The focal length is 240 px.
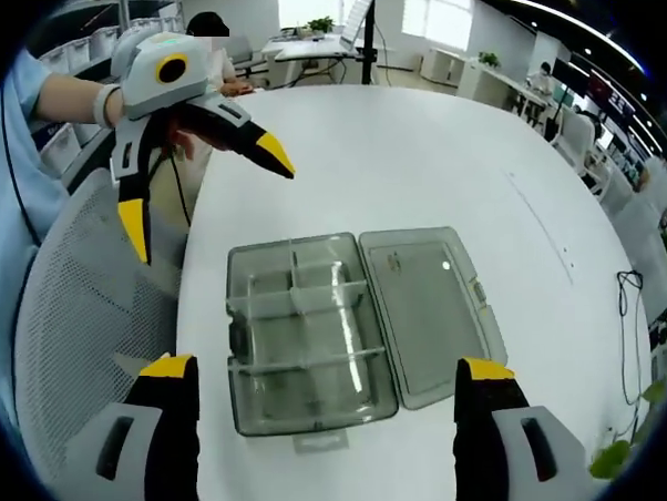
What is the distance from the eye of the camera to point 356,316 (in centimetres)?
21.3

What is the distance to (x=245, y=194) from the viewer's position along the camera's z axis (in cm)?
30.5

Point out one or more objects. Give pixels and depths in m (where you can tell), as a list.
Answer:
- grey mesh chair [94, 317]
- box [306, 329]: 0.205 m

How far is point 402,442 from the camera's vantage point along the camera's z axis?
14.6 centimetres

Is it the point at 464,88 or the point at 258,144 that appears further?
the point at 464,88

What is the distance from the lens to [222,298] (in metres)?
0.219

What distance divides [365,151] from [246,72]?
379.9cm

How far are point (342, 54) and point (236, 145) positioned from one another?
25.98 inches

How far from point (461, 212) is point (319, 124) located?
1.033ft

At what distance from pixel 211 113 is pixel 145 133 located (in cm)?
6.3

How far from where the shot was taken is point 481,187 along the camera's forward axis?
33.5 centimetres

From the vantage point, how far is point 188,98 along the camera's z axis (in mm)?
145

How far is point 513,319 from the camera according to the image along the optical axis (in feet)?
0.682

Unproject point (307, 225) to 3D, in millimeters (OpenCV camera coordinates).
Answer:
(-31, -29, 274)

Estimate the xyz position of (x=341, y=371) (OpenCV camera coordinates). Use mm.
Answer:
(8, 105, 184)

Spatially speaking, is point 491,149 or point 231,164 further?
point 491,149

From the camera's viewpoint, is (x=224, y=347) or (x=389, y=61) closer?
(x=224, y=347)

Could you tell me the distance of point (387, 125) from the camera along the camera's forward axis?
0.434 meters
